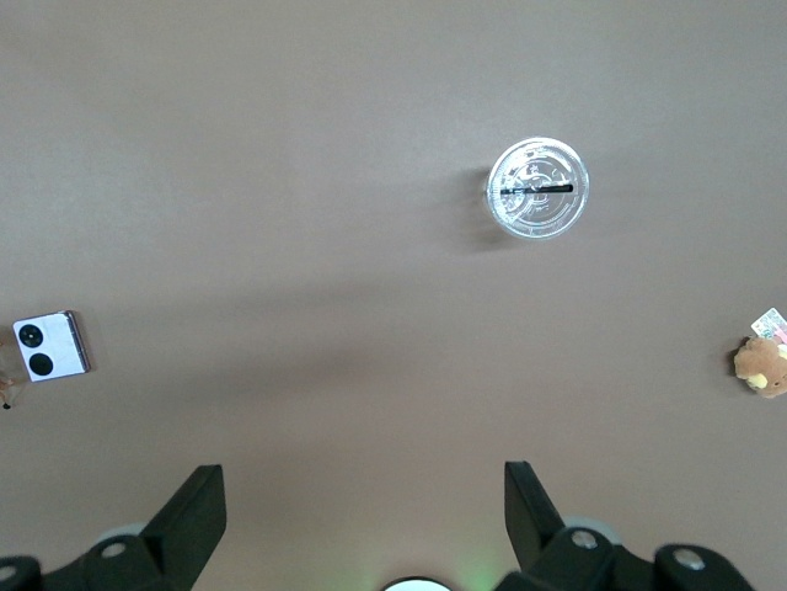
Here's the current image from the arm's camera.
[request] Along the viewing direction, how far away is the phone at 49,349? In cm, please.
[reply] It's roughly 62.1 cm from the lens.
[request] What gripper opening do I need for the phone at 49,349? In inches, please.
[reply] Roughly 3.2 in.
